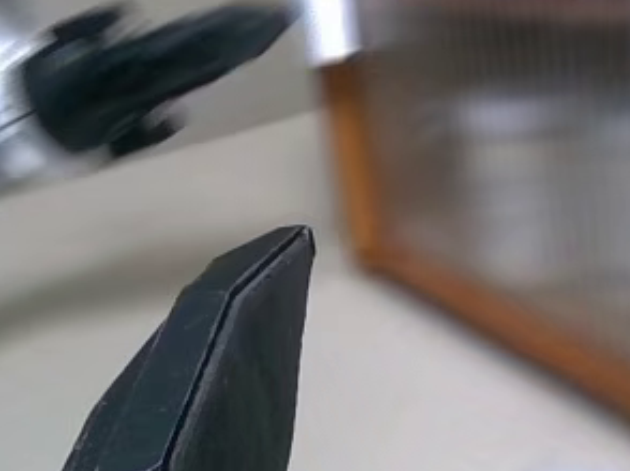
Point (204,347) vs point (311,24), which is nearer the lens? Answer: point (204,347)
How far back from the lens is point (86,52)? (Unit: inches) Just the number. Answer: 15.4
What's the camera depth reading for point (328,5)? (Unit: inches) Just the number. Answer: 15.5
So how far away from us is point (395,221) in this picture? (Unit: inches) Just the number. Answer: 16.1
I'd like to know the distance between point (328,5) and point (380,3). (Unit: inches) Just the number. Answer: 1.3
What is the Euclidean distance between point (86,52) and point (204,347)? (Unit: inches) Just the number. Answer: 13.2
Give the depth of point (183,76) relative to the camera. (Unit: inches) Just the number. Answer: 15.6
